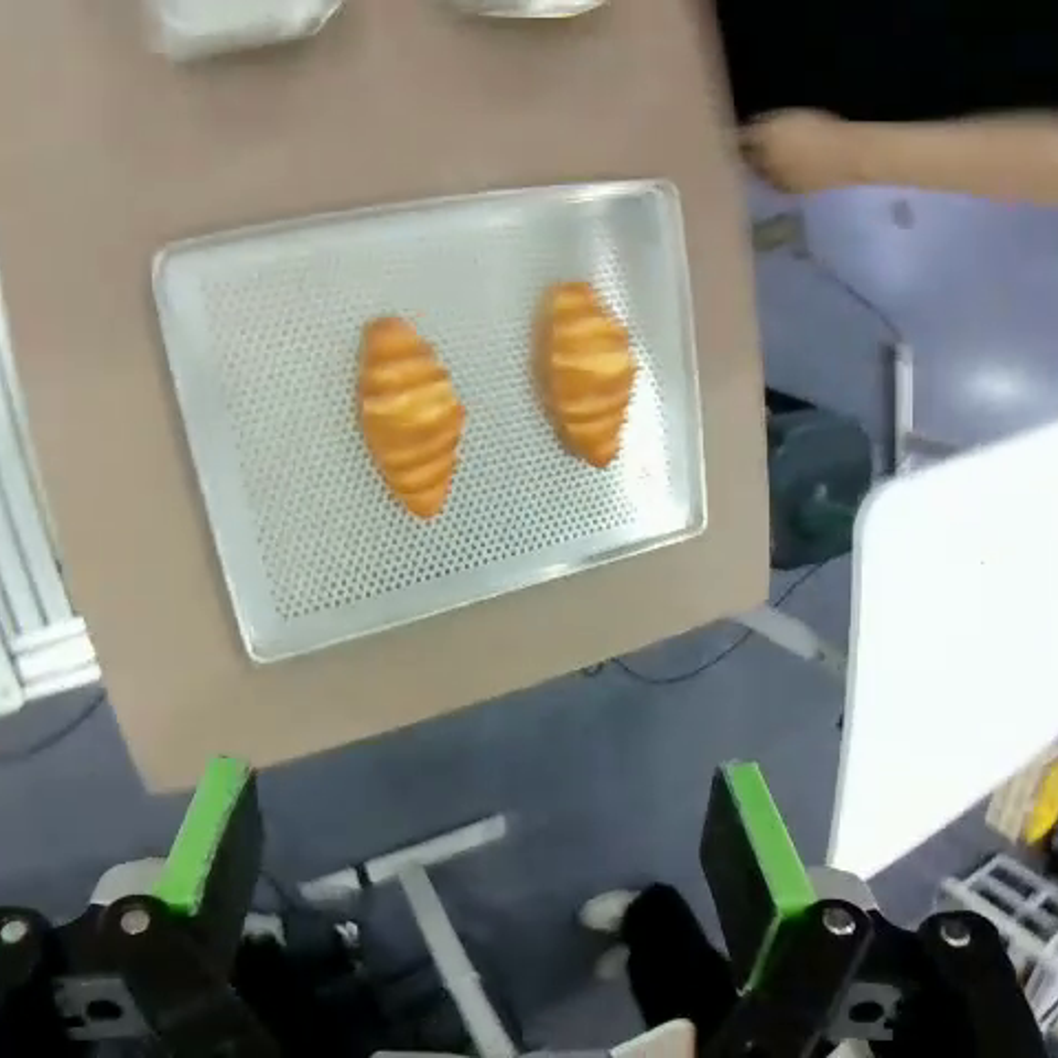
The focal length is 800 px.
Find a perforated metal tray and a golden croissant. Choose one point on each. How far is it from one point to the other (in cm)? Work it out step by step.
Perforated metal tray: pixel (263, 307), depth ≈ 51.7 cm
Golden croissant: pixel (411, 413), depth ≈ 52.8 cm
Offset across the image ≈ 12.7 cm
Depth offset = 52.8 − 51.7 = 1.1 cm
Straight-line distance = √(offset across the image² + depth offset²) = √(12.7² + 1.1²) = 12.7 cm
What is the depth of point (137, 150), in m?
0.456
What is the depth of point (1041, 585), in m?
0.984
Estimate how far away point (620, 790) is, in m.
1.932
